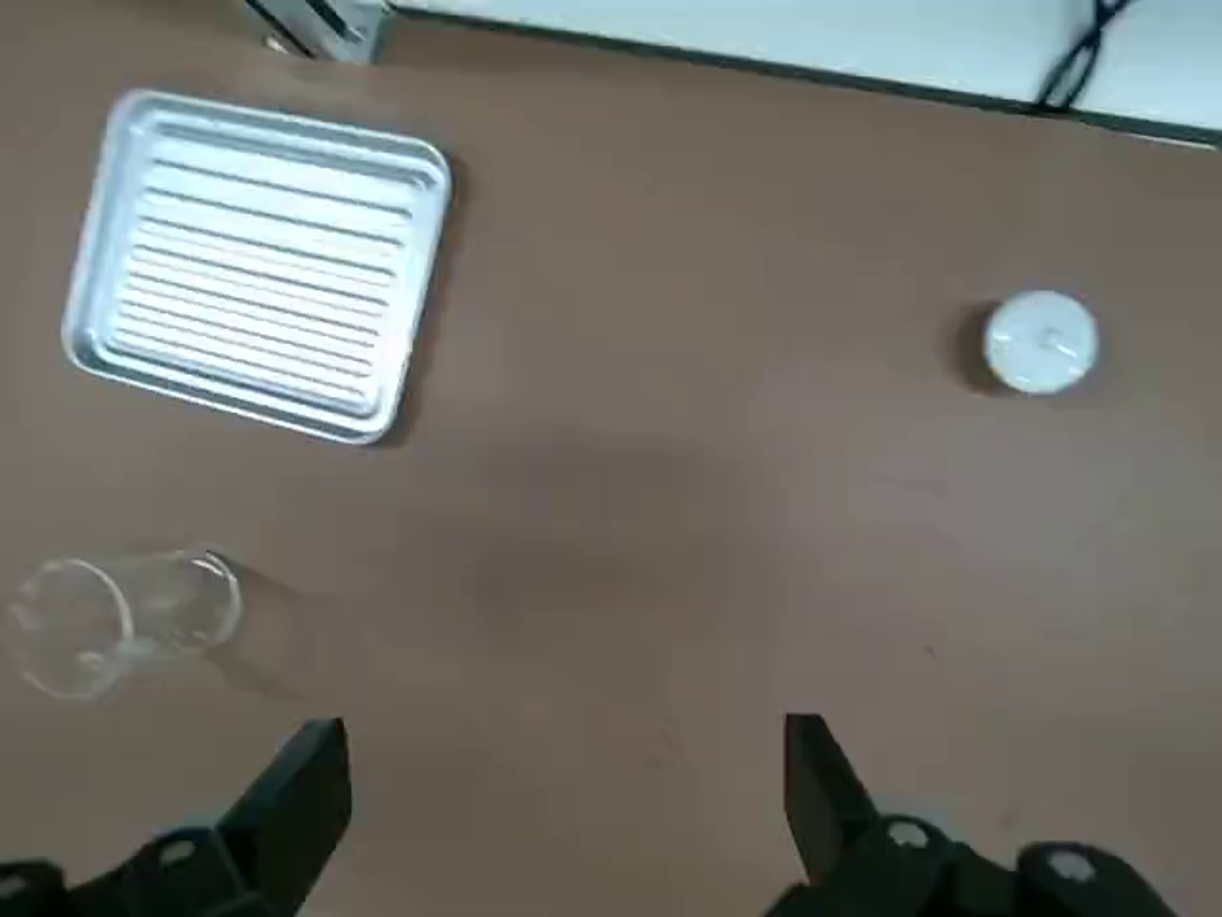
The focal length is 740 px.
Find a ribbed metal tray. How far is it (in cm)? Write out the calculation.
Location: (260, 243)
Opposite edges: (220, 407), (288, 116)
Size in pixels = √((288 - 220)² + (407 - 116)²) = 299 px
Real size ≈ 20.0 cm
Depth = focal length · real size / size in pixels = 740 · 20.0 / 299 = 49.5 cm
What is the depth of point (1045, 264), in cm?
41.1
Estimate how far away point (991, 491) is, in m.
0.414
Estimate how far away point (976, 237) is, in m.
0.418
